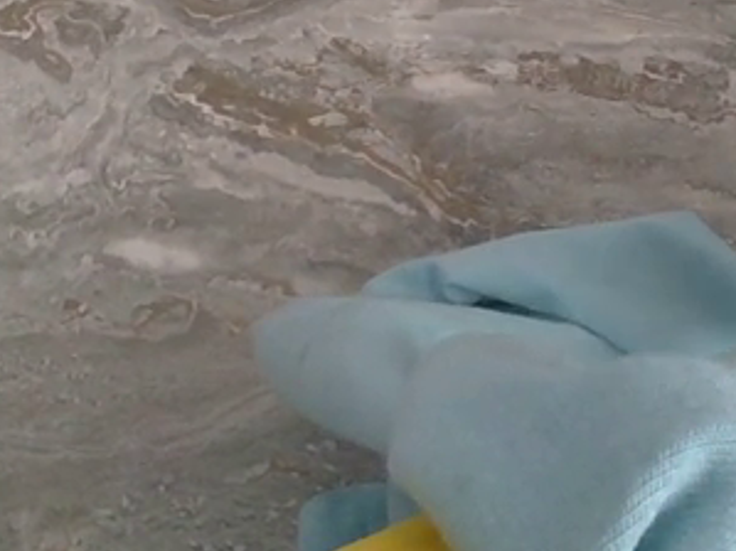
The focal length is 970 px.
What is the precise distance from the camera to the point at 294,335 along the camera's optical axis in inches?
9.37

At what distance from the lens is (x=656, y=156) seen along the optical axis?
1.449 ft

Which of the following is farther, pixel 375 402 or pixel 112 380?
pixel 112 380

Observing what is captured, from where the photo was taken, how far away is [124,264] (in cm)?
36.4

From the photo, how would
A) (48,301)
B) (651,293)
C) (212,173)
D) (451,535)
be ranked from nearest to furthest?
(451,535)
(651,293)
(48,301)
(212,173)

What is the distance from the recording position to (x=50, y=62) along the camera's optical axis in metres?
0.409

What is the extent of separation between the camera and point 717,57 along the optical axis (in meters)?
0.490

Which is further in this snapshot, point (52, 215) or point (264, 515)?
point (52, 215)

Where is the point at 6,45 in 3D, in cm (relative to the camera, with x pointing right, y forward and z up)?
(-14.4, 40.9, 9.3)

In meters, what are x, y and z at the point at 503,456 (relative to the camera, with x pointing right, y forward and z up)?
(0.010, 0.070, -0.013)

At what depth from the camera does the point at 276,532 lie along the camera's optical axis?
32.1 cm

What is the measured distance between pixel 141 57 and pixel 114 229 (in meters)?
0.088

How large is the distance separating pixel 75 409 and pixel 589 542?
0.959 ft

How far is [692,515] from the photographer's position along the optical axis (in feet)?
0.199

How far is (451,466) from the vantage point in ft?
0.241

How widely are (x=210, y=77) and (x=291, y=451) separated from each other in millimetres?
170

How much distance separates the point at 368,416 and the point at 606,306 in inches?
4.22

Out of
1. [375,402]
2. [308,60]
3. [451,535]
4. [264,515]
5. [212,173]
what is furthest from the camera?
[308,60]

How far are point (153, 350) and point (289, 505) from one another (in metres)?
0.071

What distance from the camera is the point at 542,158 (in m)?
0.427

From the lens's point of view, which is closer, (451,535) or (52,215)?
(451,535)

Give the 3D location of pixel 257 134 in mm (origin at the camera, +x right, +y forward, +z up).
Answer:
(-45, 407, 59)
